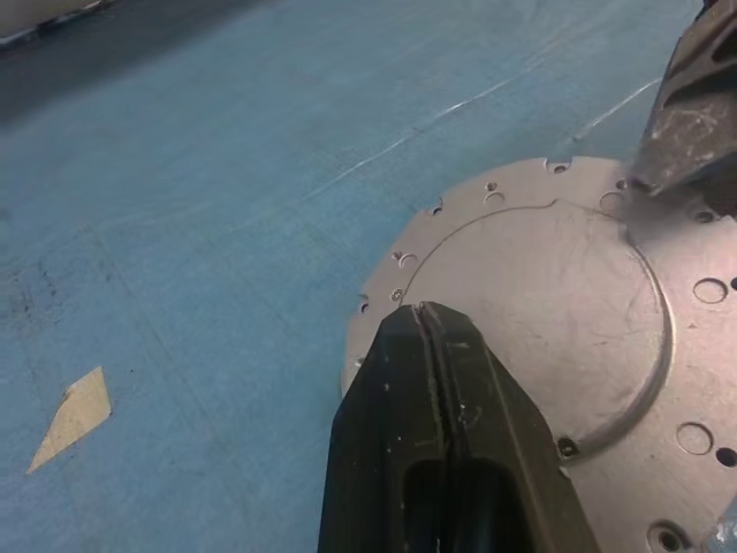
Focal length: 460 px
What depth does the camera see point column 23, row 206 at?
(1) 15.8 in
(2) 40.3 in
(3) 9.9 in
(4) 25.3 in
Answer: 3
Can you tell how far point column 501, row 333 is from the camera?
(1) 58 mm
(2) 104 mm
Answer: 2
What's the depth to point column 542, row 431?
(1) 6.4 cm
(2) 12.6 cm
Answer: 1
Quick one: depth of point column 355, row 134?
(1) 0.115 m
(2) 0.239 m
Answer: 2
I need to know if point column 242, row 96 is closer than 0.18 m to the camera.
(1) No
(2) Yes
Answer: 1
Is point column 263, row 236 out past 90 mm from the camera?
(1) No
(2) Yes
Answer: 2
